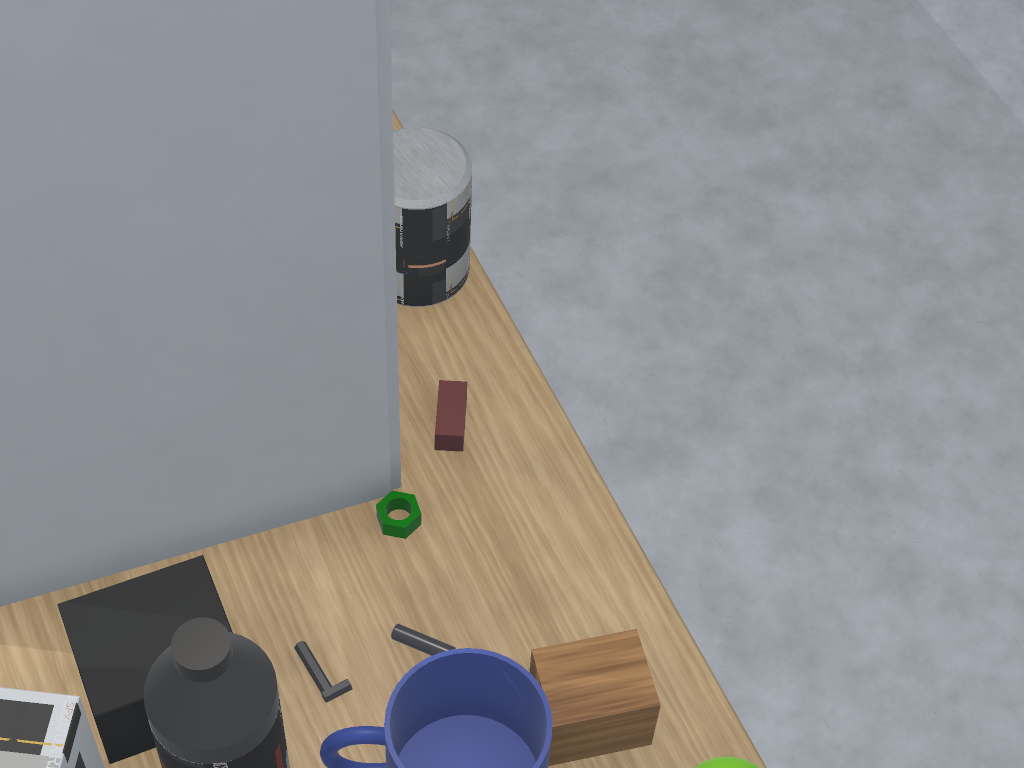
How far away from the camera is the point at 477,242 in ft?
6.836

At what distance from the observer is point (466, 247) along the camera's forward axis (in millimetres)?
1233

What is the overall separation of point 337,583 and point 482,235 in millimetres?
1018

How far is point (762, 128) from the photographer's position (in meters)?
2.211

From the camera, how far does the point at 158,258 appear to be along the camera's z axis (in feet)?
2.977

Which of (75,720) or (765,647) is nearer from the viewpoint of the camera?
(75,720)

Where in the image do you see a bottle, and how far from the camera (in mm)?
(215,701), 917 mm

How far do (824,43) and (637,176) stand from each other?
0.349 m

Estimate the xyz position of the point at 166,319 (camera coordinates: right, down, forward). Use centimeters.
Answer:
(-18.3, -3.4, 94.6)

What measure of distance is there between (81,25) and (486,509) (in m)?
0.480

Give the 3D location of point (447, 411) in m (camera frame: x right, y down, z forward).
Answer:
(-0.043, 0.018, 1.179)

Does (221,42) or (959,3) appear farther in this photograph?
(959,3)

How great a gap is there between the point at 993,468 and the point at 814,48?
65.8cm

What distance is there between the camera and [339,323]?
100.1 cm

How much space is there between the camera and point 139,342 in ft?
3.127

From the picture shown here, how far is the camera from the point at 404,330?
4.071 feet

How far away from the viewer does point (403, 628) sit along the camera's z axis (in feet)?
3.580

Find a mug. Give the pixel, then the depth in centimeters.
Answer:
[457,717], 106.4 centimeters

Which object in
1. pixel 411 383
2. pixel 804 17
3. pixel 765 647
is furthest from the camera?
pixel 804 17
